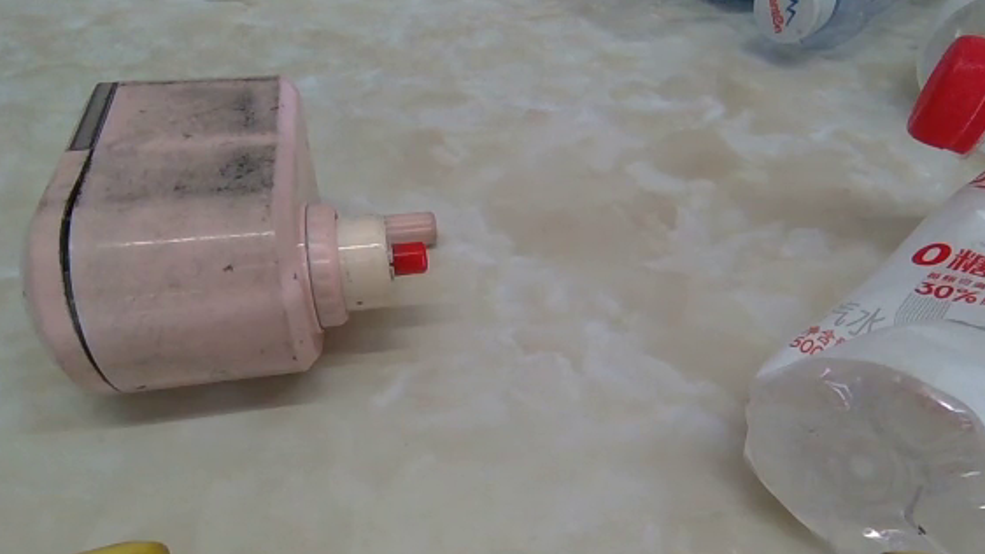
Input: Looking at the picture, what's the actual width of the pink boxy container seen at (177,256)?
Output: Roughly 11.4 centimetres
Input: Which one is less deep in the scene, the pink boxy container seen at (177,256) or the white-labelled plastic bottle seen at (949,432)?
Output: The white-labelled plastic bottle
